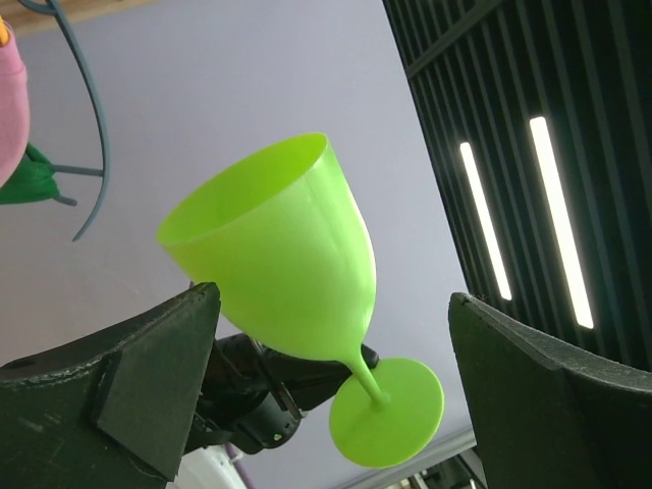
How far is it from pixel (243,231) over to pixel (411,98)?
1. 0.41 metres
2. 1.19 metres
3. 2.05 metres
4. 0.70 metres
4
How far is it from pixel (500,128) over to pixel (433,29)?
1. 0.87 metres
2. 1.47 metres
1
How far is it from pixel (341,403) over to pixel (528,299)?
1. 1.55 metres
2. 5.26 metres
3. 9.70 metres
4. 2.85 metres
4
